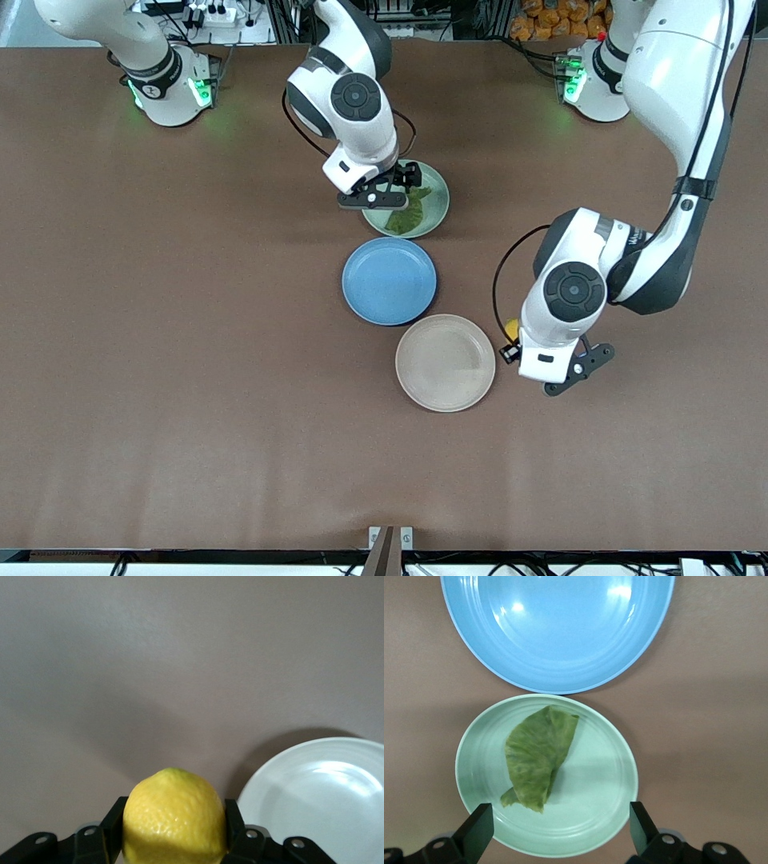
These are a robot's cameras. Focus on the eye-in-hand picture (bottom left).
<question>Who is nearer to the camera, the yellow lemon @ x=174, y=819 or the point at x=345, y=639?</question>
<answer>The yellow lemon @ x=174, y=819 is nearer.</answer>
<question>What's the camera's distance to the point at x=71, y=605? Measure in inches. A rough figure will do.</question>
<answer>11 inches from the camera.</answer>
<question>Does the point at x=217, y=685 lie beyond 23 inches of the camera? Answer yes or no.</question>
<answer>no</answer>
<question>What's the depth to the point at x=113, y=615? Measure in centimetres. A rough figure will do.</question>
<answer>The camera is 27 centimetres from the point at x=113, y=615.</answer>
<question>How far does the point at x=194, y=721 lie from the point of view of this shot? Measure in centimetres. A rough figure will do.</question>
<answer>27 centimetres, roughly.</answer>
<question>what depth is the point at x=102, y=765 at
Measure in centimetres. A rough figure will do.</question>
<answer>That's 29 centimetres.</answer>
